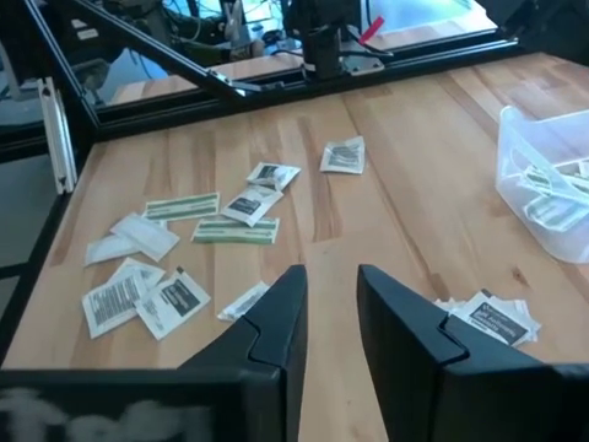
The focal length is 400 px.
(1) What depth does the camera see the point at (486, 85) at?
Solution: 54 centimeters.
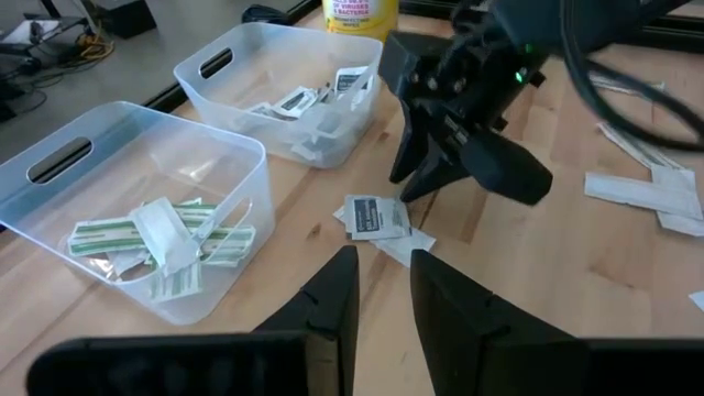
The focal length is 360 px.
(2) What depth does the camera see the point at (293, 131) at?
Solution: 34 centimeters.
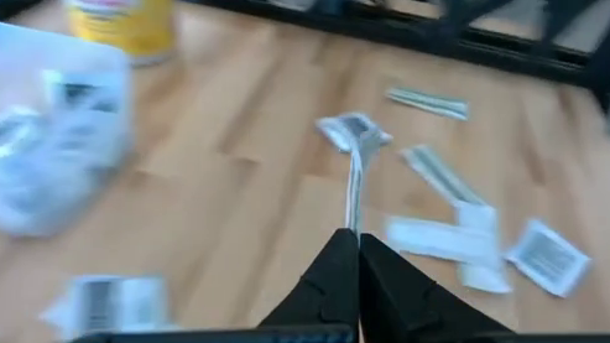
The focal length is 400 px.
(3) What depth does the camera see the point at (448, 110) at?
Solution: 44 centimeters.
